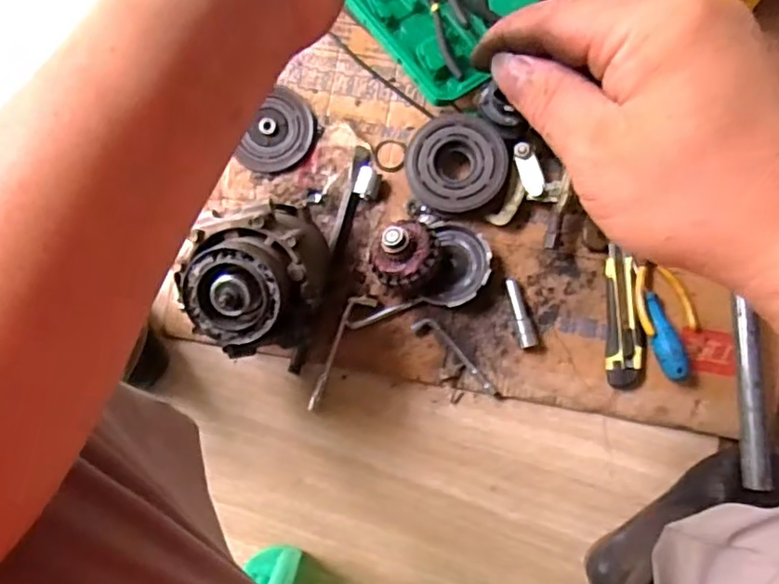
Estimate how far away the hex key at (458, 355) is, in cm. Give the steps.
Edge pixels: (414, 322), (501, 395)
Real span across the view ~ 12.8 cm
Span in pixels = sqrt((501 - 414)**2 + (395 - 322)**2) = 114 px
Focal length ~ 620 px
Distance from the camera = focal length * real span / span in pixels = 620 * 12.8 / 114 = 69.6 cm
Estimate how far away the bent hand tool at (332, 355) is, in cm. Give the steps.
Edge pixels: (374, 297), (307, 410)
Real span across the view ~ 14.7 cm
Span in pixels = sqrt((374 - 307)**2 + (410 - 297)**2) = 131 px
Distance from the camera = focal length * real span / span in pixels = 620 * 14.7 / 131 = 69.6 cm
